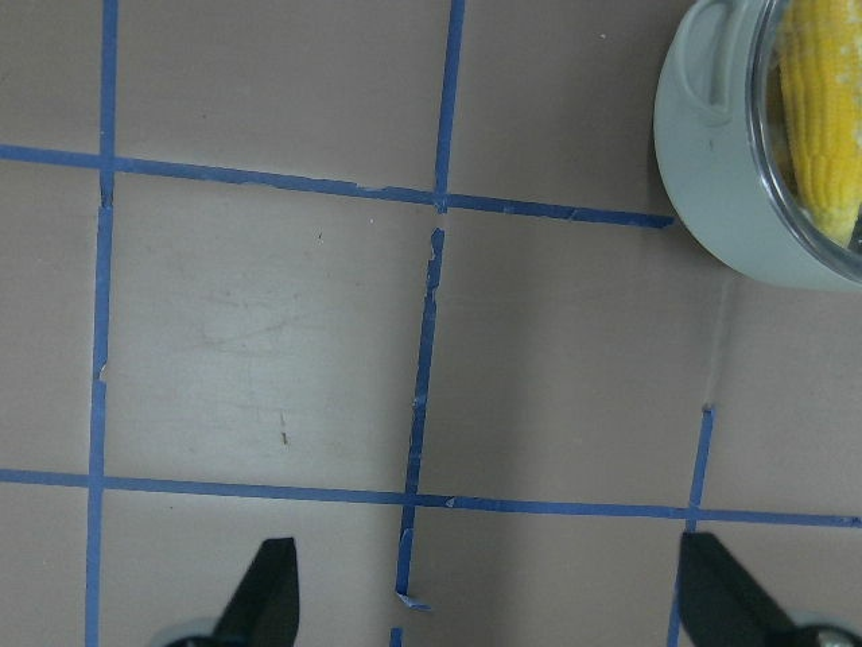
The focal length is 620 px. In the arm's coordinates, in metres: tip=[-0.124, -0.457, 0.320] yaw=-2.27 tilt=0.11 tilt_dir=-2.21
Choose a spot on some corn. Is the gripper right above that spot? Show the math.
Corn: at (822, 30)
Spot straight below the gripper: (408, 356)
Error right in the picture ≈ 0.255 m
Error up in the picture ≈ 0.211 m
Picture right, in the arm's axes = (cos(yaw), sin(yaw)) = (cos(-2.27), sin(-2.27)) = (-0.644, -0.765)
Picture up, in the arm's axes = (-sin(yaw), cos(yaw)) = (0.765, -0.644)
Move = error right × picture right + error up × picture up = 0.255 × (-0.644, -0.765) + 0.211 × (0.765, -0.644) = (-0.003, -0.331) m
New position = tip + move = (-0.124, -0.457) + (-0.003, -0.331) = (-0.127, -0.788) m
Length of the move = √((-0.003)² + (-0.331)²) = 0.331 m
Lined up (within 0.02 m)? 0.331 ≥ 0.02, so no
